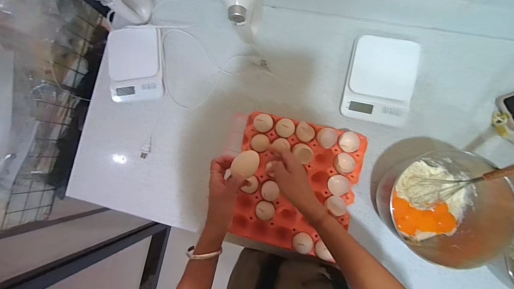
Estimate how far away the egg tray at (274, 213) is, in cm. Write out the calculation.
Edges: (227, 147), (359, 177)
Physical size: about 31.6 cm
Size in the image = sqrt((359 - 227)^2 + (177 - 147)^2) = 135 px
Focal length: about 240 px
Distance from the camera = focal length * physical size / size in the image = 240 * 31.6 / 135 = 56.2 cm
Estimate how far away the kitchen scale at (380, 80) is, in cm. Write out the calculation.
Edges: (389, 37), (372, 122)
Physical size: about 20.3 cm
Size in the image = sqrt((389 - 372)^2 + (122 - 37)^2) = 87 px
Distance from the camera = focal length * physical size / size in the image = 240 * 20.3 / 87 = 56.0 cm
